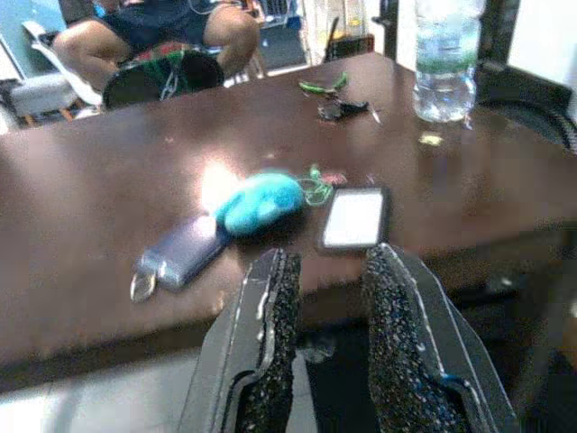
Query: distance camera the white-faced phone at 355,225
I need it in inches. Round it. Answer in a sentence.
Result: The camera sees the white-faced phone at 355,225 at a depth of 13 in.
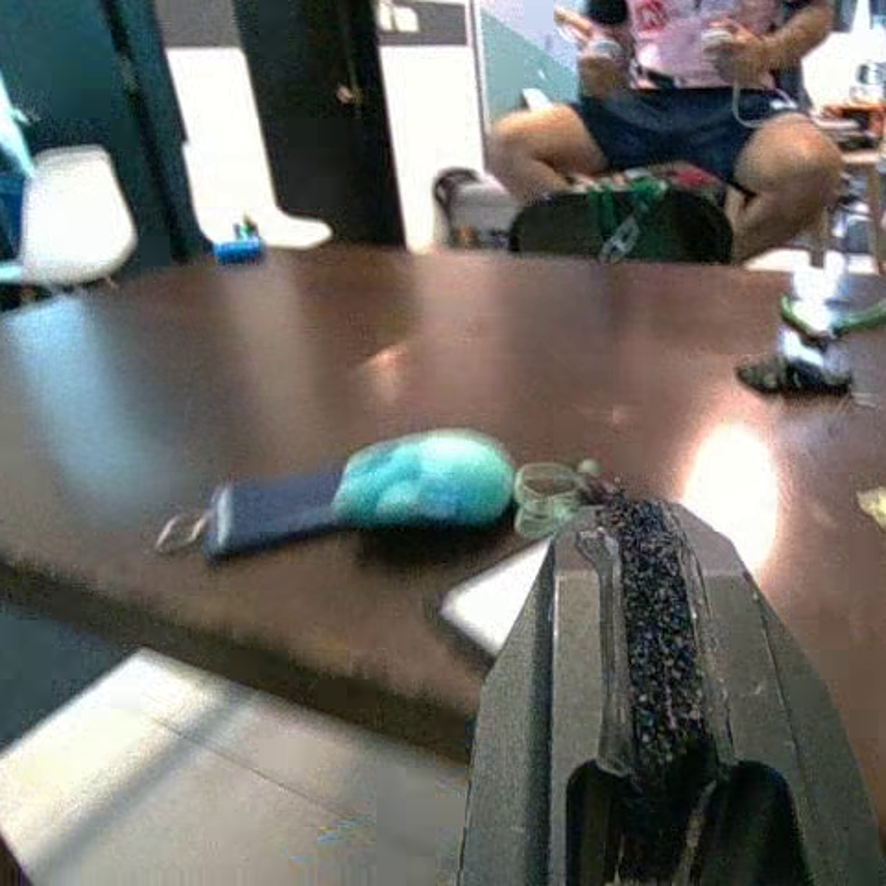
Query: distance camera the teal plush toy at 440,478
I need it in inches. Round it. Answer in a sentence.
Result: The camera sees the teal plush toy at 440,478 at a depth of 14 in.
